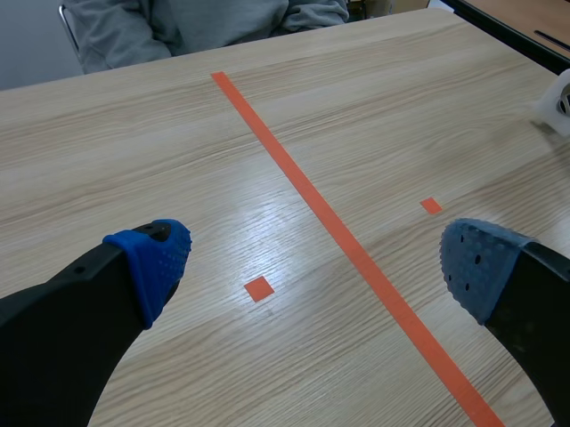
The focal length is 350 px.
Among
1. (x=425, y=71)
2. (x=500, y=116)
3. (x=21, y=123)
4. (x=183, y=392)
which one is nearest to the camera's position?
(x=183, y=392)

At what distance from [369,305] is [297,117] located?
26.6cm

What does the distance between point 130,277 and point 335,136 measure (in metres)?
0.39

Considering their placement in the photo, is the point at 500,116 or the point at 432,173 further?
the point at 500,116

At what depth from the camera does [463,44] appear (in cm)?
61.8

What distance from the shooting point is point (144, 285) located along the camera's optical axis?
0.09 meters

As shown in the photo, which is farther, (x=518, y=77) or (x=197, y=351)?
(x=518, y=77)

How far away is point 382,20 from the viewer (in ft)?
2.12

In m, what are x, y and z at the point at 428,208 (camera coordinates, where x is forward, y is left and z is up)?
(0.389, -0.157, 0.013)

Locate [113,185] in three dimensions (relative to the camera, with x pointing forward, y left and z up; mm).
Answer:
(372, 187, 38)

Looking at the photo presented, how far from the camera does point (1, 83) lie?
802 mm

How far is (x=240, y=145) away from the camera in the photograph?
0.42 m

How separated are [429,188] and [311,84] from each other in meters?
0.23

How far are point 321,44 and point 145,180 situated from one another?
384 mm

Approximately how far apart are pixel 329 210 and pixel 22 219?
306 mm

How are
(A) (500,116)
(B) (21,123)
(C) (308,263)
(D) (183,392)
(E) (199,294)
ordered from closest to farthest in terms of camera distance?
(D) (183,392) → (E) (199,294) → (C) (308,263) → (B) (21,123) → (A) (500,116)

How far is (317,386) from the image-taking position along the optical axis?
0.891ft

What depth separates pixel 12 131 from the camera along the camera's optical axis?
40.7 cm

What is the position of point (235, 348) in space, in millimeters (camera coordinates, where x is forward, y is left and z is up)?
(284, 43, -104)

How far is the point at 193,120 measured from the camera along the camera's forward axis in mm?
443

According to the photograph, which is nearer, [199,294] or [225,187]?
[199,294]

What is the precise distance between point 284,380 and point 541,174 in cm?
40.6

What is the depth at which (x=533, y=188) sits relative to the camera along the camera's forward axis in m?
0.42
